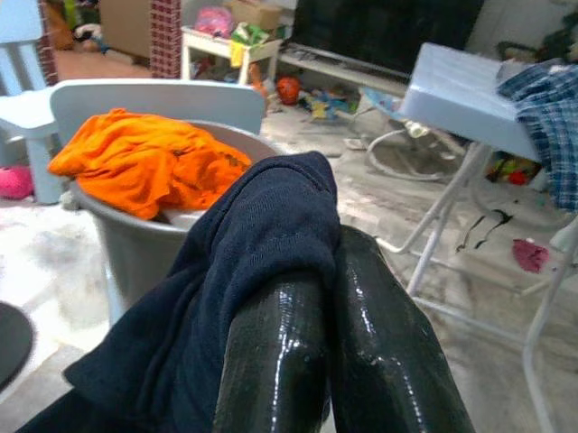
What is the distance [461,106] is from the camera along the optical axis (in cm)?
50.0

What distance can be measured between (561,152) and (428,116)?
0.558ft

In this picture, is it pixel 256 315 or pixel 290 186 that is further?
pixel 290 186

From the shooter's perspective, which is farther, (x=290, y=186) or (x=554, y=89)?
(x=554, y=89)

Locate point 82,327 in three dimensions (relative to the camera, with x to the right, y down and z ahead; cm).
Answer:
(-55.9, 29.4, 97.2)

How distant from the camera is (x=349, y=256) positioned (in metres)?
0.07

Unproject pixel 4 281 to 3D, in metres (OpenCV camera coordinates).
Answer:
(-0.807, 0.184, 1.023)

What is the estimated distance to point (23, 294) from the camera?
1.00 m

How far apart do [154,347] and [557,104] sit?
0.58m

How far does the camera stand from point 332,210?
0.271ft

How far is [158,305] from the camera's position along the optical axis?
134 millimetres

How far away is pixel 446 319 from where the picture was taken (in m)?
1.23

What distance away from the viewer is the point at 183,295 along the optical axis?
0.432ft

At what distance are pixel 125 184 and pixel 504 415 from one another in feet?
3.61

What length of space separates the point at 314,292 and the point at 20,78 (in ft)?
5.70

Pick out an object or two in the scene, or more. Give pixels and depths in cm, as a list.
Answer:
- dark navy garment (245,271): 6.7 cm

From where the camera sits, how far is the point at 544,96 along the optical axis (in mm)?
563

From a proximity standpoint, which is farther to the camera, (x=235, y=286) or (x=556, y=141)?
(x=556, y=141)
